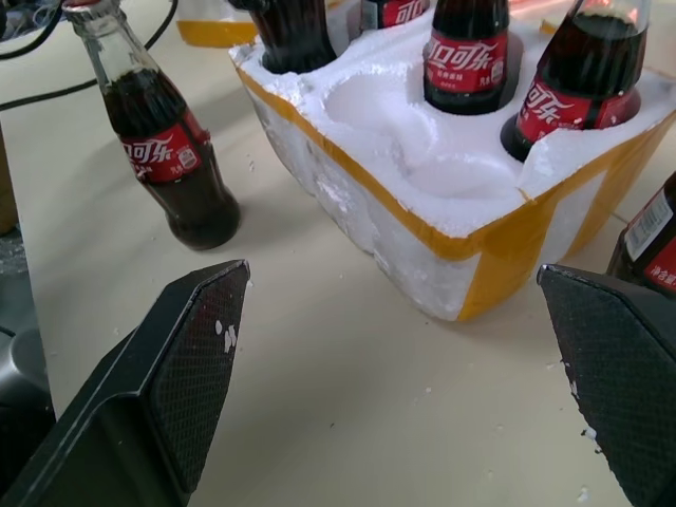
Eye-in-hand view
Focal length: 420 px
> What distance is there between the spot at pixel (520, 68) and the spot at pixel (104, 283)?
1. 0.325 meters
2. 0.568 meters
1
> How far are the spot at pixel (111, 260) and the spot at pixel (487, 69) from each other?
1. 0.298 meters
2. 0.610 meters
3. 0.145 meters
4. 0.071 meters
1
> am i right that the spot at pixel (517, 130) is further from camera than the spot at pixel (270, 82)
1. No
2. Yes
1
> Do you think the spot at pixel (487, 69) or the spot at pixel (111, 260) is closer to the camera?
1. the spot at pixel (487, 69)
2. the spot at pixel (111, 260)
1
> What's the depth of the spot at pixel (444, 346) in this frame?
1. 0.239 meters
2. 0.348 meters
1
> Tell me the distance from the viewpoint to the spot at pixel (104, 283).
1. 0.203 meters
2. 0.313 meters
2
